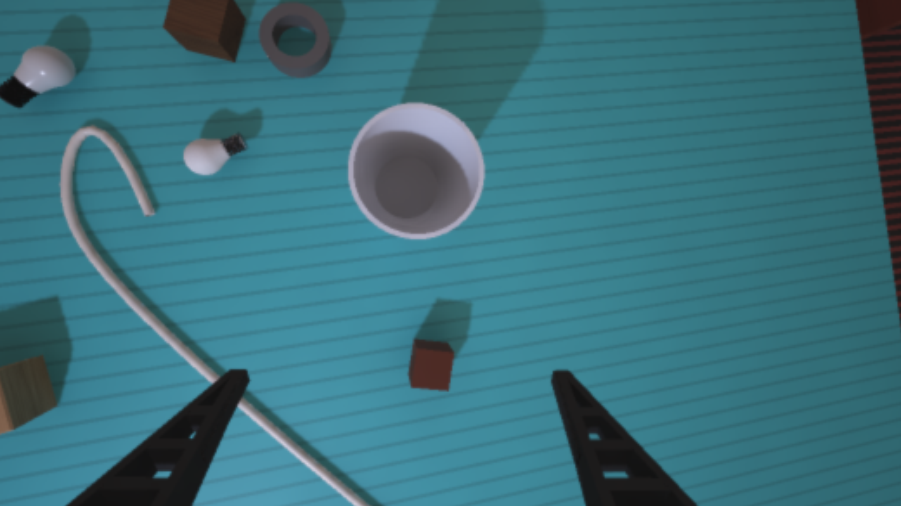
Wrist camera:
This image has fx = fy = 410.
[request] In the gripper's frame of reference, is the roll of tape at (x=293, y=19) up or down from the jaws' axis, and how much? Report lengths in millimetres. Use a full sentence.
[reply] The gripper-frame vertical offset from the gripper line to the roll of tape at (x=293, y=19) comes out to 96mm up.
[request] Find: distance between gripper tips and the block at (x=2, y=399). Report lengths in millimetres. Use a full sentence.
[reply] The block at (x=2, y=399) sits 293mm from the gripper's fingertips.
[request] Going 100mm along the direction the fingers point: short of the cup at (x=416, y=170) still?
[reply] yes
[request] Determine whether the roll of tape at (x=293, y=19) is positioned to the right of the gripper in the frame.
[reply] no
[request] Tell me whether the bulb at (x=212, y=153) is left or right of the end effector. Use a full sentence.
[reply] Compared with the jaws, the bulb at (x=212, y=153) is off to the left.
